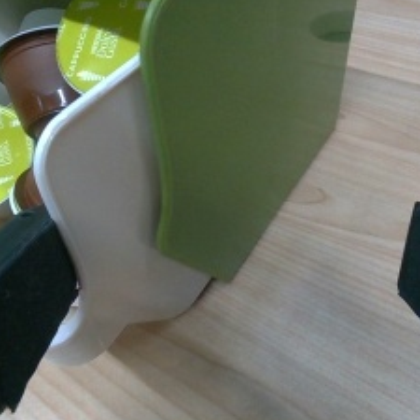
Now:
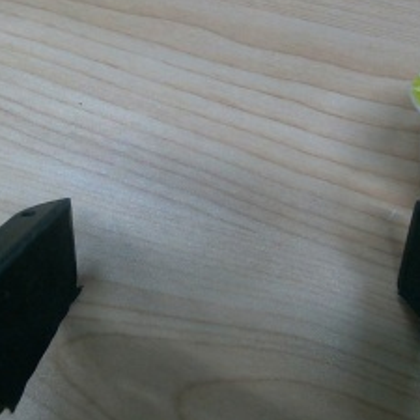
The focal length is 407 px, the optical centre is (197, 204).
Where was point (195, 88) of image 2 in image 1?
out of view
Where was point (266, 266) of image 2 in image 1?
out of view
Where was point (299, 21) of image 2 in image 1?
out of view
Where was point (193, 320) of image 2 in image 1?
out of view
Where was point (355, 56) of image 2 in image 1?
out of view
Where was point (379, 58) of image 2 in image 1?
out of view
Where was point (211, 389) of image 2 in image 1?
out of view
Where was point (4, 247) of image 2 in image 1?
on the gripper
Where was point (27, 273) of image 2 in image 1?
on the gripper
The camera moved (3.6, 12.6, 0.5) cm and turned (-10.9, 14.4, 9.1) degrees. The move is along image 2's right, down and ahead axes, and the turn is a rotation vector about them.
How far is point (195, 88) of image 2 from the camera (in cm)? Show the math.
Same point in image 1: out of view, so can't triangulate
Depth ≈ 13.1 cm
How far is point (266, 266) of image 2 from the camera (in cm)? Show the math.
Same point in image 1: out of view, so can't triangulate
Depth ≈ 10.3 cm
